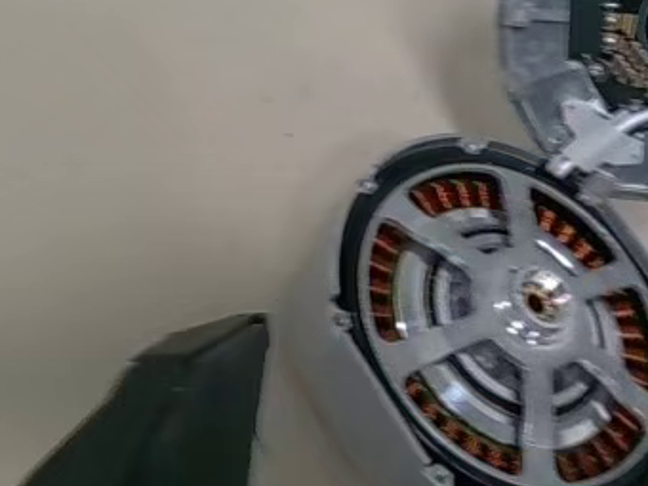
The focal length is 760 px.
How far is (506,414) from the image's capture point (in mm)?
142

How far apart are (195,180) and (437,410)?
2.75 inches

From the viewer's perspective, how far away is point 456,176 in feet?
0.530

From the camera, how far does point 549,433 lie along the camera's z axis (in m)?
0.143

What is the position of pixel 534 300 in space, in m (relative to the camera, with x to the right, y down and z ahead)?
(0.044, 0.012, 0.156)

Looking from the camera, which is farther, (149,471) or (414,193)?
(414,193)

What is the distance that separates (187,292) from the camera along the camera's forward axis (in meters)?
0.152

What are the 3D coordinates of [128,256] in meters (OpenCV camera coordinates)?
(-0.037, 0.003, 0.150)

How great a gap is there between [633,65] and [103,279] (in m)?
0.120

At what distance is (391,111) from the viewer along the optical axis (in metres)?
0.195

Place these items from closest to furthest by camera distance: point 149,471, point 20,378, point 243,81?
point 149,471, point 20,378, point 243,81

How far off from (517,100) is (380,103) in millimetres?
37

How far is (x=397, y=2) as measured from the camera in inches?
8.51

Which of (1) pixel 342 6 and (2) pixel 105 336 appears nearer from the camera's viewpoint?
(2) pixel 105 336

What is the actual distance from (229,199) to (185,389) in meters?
0.092

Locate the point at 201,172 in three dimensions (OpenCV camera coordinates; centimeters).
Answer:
(-2.5, -1.5, 16.5)

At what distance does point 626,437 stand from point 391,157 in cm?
7.5

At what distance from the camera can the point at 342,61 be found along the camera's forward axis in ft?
0.645

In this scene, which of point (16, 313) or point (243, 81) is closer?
point (16, 313)

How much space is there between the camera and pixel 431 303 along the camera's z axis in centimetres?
14.9

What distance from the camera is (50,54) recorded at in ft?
0.537

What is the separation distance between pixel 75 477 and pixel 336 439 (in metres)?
0.090

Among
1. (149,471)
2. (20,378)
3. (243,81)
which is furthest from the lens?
(243,81)
